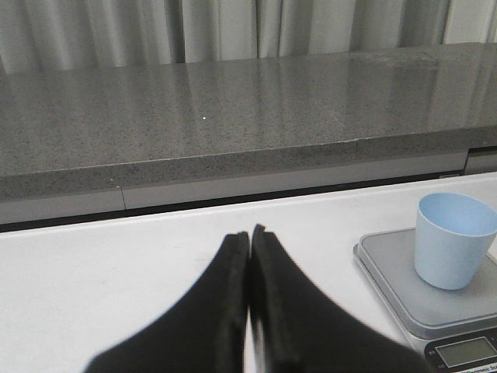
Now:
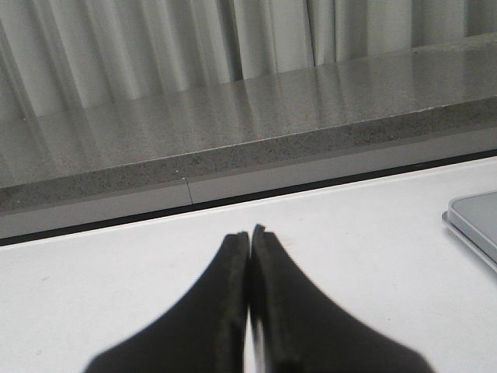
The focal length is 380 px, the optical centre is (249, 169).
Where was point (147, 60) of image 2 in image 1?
[81, 28]
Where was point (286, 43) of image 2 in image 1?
[232, 31]
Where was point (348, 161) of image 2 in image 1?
[279, 179]
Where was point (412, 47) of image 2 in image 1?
[350, 51]
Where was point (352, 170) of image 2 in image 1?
[282, 187]
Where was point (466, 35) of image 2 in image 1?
[398, 44]
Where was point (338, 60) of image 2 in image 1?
[281, 55]
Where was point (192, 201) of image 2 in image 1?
[125, 207]
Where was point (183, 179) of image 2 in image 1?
[117, 187]
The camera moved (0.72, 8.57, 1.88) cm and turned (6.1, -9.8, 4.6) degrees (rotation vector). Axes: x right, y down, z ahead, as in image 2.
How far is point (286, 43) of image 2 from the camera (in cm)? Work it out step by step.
Match in image 1: (232, 31)
Lens distortion: small
With the camera's turn undone = (232, 31) rotated by (-6.1, 9.8, -4.6) degrees = (288, 74)
Parallax in y = 74 - 43 = 31 px
Pixels from centre = 74 - 169 = -95 px
Depth = (focal length · move down - pixels from centre · move ahead) / parallax = (380 · 8.57 - (-95) · 1.88) / 31 = (3256.6 - (-178.6)) / 31 = 3435.2 / 31 = 110.8 cm
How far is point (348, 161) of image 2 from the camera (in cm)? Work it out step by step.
Match in image 1: (279, 179)
Lens distortion: small
With the camera's turn undone = (279, 179) rotated by (-6.1, 9.8, -4.6) degrees = (349, 215)
Parallax in y = 215 - 161 = 54 px
Pixels from centre = 215 - 169 = 46 px
Depth = (focal length · move down - pixels from centre · move ahead) / parallax = (380 · 8.57 - 46 · 1.88) / 54 = (3256.6 - 86.48) / 54 = 3170.12 / 54 = 58.7 cm
